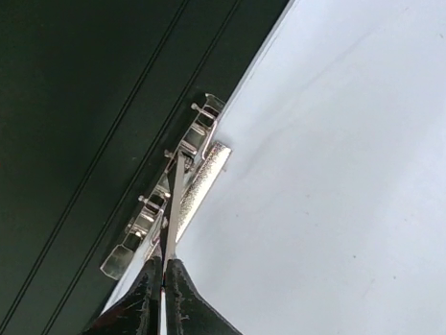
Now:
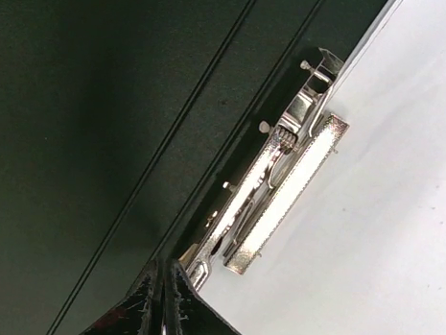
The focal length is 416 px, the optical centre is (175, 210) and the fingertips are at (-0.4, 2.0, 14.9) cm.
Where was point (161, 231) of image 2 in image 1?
[94, 235]
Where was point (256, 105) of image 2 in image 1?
[161, 136]
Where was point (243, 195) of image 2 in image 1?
[155, 205]
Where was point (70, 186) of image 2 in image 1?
[20, 199]
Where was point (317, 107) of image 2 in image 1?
[207, 137]
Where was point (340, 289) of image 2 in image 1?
[243, 281]
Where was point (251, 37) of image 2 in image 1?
[153, 86]
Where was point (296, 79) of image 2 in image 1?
[189, 116]
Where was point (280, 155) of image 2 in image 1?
[181, 174]
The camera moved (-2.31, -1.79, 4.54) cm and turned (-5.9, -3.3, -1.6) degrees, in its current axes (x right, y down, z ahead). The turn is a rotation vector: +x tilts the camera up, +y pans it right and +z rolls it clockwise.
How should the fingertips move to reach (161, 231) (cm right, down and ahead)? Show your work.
In image 1: (94, 235)
Lens distortion: small
Corrected for the turn = (94, 235) rotated by (5.9, 3.3, 1.6) degrees = (119, 190)
Shift in x = 119 − 161 = -42 px
Pixels from centre = 119 − 175 = -56 px
Depth = (focal length × move right − pixels from centre × move ahead) ÷ shift = (416 × (-2.31) − (-56) × 4.54) ÷ (-42) = (-960.96 − (-254.24)) ÷ (-42) = -706.72 ÷ (-42) = 16.8 cm
Right of the camera = (x − centre x) × depth ÷ focal length = (161 − 175) × 16.8 ÷ 416 = -0.6 cm
Down from the camera = (y − centre y) × depth ÷ focal length = (231 − 210) × 16.8 ÷ 416 = 0.8 cm
From the fingertips = (right, down, depth) − fingertips = (-0.6, 0.8, 16.8) − (-0.4, 2.0, 14.9) = (-0.2, -1.2, 1.9) cm
Between the fingers? no
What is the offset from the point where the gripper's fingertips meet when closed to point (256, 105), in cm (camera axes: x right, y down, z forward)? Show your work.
In image 1: (161, 136)
Lens distortion: small
Corrected for the turn = (161, 136) rotated by (5.9, 3.3, 1.6) degrees = (188, 91)
Shift in x = 188 − 256 = -68 px
Pixels from centre = 188 − 175 = 13 px
Depth = (focal length × move right − pixels from centre × move ahead) ÷ shift = (416 × (-2.31) − 13 × 4.54) ÷ (-68) = (-960.96 − 59.02) ÷ (-68) = -1019.98 ÷ (-68) = 15.0 cm
Right of the camera = (x − centre x) × depth ÷ focal length = (256 − 175) × 15.0 ÷ 416 = 2.9 cm
Down from the camera = (y − centre y) × depth ÷ focal length = (105 − 210) × 15.0 ÷ 416 = -3.8 cm
From the fingertips = (right, down, depth) − fingertips = (2.9, -3.8, 15.0) − (-0.4, 2.0, 14.9) = (3.3, -5.8, 0.1) cm
Between the fingers? no
